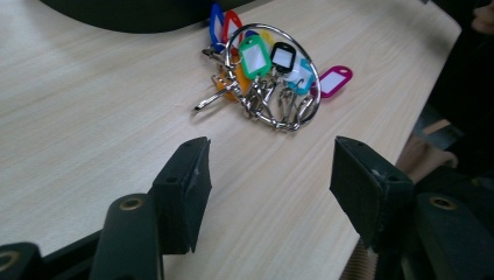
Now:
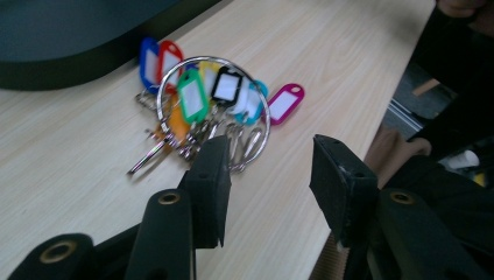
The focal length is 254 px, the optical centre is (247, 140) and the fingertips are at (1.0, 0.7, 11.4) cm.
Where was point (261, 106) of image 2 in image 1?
[313, 79]
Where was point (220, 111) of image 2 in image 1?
[277, 75]
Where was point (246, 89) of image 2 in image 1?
[299, 63]
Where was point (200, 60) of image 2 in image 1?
[264, 28]
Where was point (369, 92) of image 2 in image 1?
[407, 90]
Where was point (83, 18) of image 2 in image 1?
out of view
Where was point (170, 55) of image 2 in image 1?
[234, 24]
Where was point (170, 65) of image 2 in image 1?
[233, 32]
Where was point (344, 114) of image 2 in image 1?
[384, 104]
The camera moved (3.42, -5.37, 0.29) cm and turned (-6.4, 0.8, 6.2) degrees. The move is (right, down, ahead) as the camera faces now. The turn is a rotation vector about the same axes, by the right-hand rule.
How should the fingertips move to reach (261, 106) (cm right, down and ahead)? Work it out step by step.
Match in image 1: (313, 79)
Lens distortion: small
With the camera's turn undone = (313, 79) rotated by (6.4, -0.8, -6.2) degrees = (303, 41)
Shift in y = 41 - 106 = -65 px
Pixels from centre = 41 - 140 = -99 px
Depth = (focal length * move down - pixels from centre * move ahead) / shift = (254 * (-5.37) - (-99) * 0.29) / (-65) = (-1363.98 - (-28.71)) / (-65) = -1335.27 / (-65) = 20.5 cm
Right of the camera = (x - centre x) * depth / focal length = (261 - 247) * 20.5 / 254 = 1.1 cm
Down from the camera = (y - centre y) * depth / focal length = (106 - 140) * 20.5 / 254 = -2.7 cm
From the fingertips = (right, down, depth) - fingertips = (1.1, -2.7, 20.5) - (1.0, 0.7, 11.4) = (0.1, -3.4, 9.1) cm
Between the fingers? no
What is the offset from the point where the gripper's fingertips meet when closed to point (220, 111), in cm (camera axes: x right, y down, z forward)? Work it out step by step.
Match in image 1: (277, 75)
Lens distortion: small
With the camera's turn undone = (277, 75) rotated by (6.4, -0.8, -6.2) degrees = (265, 41)
Shift in y = 41 - 111 = -70 px
Pixels from centre = 41 - 140 = -99 px
Depth = (focal length * move down - pixels from centre * move ahead) / shift = (254 * (-5.37) - (-99) * 0.29) / (-70) = (-1363.98 - (-28.71)) / (-70) = -1335.27 / (-70) = 19.1 cm
Right of the camera = (x - centre x) * depth / focal length = (220 - 247) * 19.1 / 254 = -2.0 cm
Down from the camera = (y - centre y) * depth / focal length = (111 - 140) * 19.1 / 254 = -2.2 cm
From the fingertips = (right, down, depth) - fingertips = (-2.0, -2.2, 19.1) - (1.0, 0.7, 11.4) = (-3.0, -2.9, 7.7) cm
Between the fingers? no
